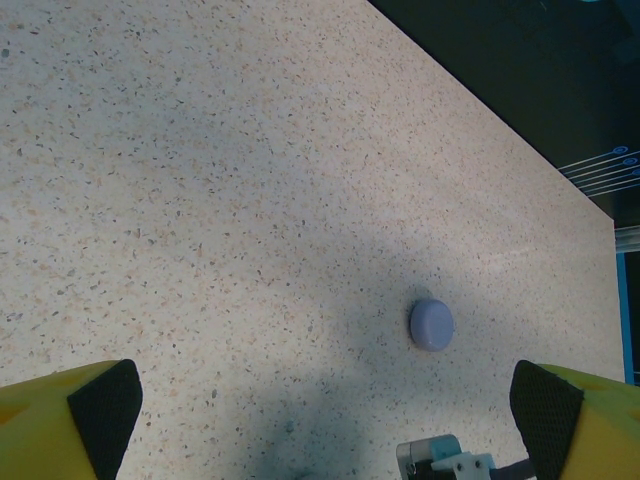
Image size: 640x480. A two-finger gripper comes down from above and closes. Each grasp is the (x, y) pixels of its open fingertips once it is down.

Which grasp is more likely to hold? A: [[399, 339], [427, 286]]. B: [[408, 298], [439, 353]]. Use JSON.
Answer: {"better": "B", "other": "slips"}

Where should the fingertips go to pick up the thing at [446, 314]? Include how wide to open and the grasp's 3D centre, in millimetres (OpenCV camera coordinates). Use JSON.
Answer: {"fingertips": [[423, 288], [426, 363]], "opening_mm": 71, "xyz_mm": [101, 82, 372]}

